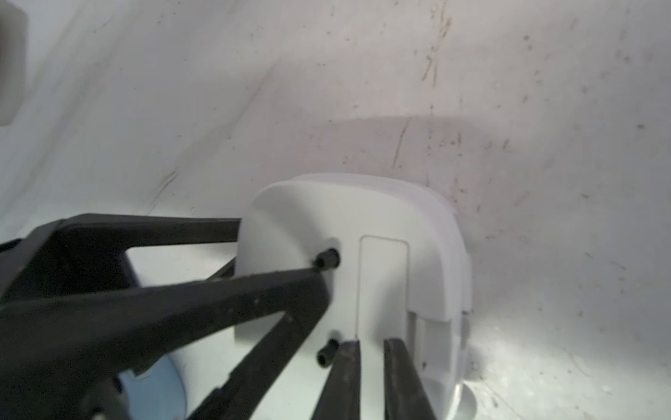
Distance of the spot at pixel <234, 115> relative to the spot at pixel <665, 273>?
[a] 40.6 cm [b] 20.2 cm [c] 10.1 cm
[b]
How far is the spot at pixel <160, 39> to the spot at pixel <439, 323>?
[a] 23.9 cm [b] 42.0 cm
[a]
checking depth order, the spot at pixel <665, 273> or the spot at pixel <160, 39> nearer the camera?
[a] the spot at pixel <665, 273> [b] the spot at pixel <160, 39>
[a]
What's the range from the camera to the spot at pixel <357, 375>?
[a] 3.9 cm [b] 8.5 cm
[b]
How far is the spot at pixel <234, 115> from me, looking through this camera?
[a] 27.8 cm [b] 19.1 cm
[b]
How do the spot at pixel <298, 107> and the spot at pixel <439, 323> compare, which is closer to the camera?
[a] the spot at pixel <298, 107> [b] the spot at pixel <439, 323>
[b]
